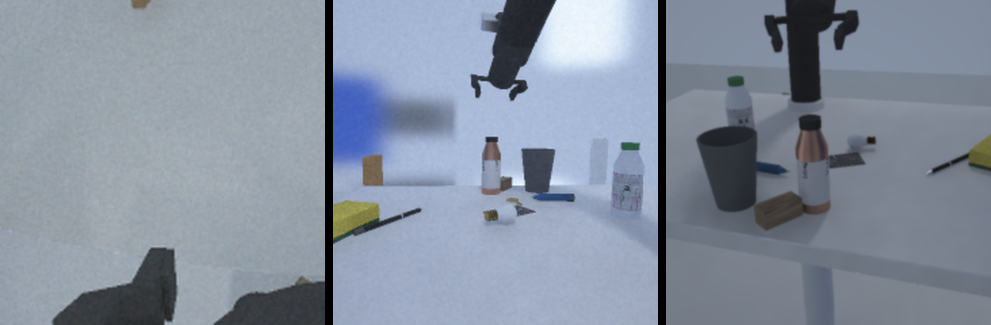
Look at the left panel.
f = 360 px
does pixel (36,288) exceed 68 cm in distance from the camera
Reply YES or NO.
NO

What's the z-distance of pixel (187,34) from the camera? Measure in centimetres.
Approximately 262.5 cm

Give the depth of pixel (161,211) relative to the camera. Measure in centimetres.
Approximately 157.6 cm

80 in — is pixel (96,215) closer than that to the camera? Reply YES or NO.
YES

